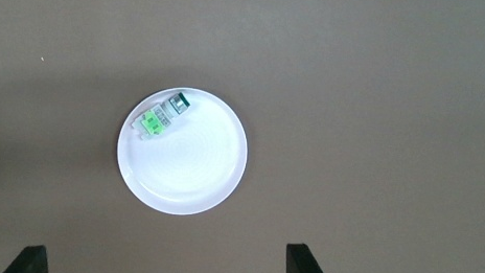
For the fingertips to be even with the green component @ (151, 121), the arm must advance 0.39 m.
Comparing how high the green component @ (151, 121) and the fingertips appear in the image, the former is higher.
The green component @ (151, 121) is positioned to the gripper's left.
